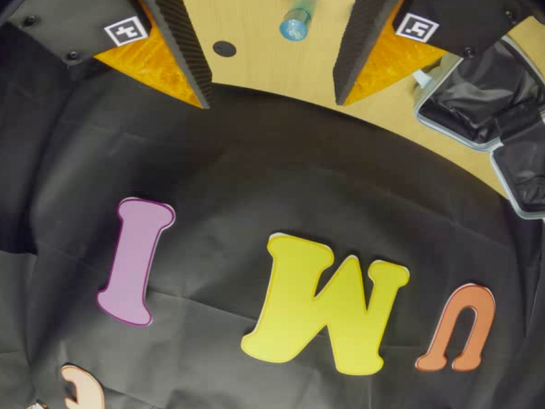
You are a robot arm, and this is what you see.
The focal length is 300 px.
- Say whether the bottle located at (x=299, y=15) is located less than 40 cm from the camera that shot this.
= Yep.
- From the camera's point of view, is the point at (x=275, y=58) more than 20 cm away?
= Yep.
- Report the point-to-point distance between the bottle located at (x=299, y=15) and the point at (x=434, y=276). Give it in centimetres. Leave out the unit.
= 63.1
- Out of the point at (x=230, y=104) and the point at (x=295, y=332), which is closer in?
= point at (x=295, y=332)
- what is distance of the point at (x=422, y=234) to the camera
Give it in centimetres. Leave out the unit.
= 59.6
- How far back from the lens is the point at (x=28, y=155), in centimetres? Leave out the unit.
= 58.0
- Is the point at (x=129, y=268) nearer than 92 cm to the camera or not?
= Yep.
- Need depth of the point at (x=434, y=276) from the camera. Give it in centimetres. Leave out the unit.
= 57.5
